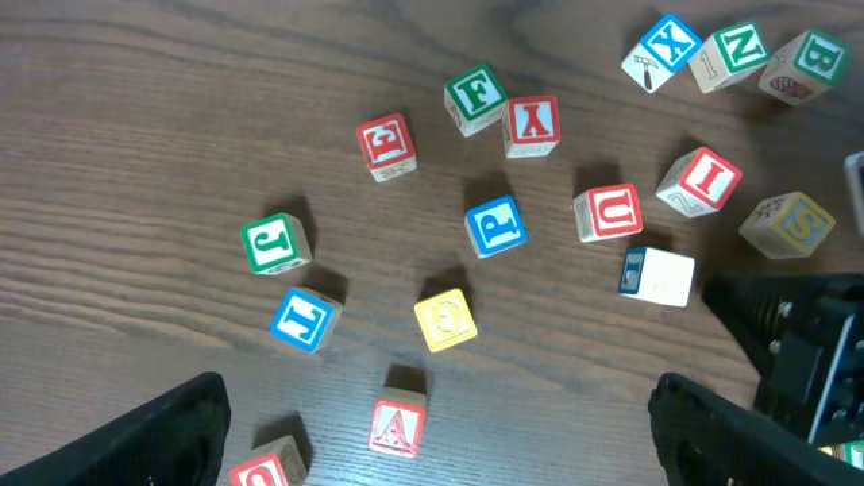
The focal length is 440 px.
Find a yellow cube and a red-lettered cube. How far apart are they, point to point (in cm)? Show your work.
Yellow cube: at (442, 311), depth ~ 26.2 cm
Red-lettered cube: at (382, 134), depth ~ 27.2 cm
Difference across the image ~ 11.4 cm
Depth difference = 27.2 - 26.2 = 1.0 cm
Distance = sqrt(difference across the image**2 + depth difference**2) = sqrt(11.4**2 + 1.0**2) = 11.4 cm
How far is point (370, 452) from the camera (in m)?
0.283
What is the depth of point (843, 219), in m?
0.295
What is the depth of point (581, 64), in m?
0.307
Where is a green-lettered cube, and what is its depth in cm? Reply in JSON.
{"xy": [274, 235], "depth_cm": 26.6}
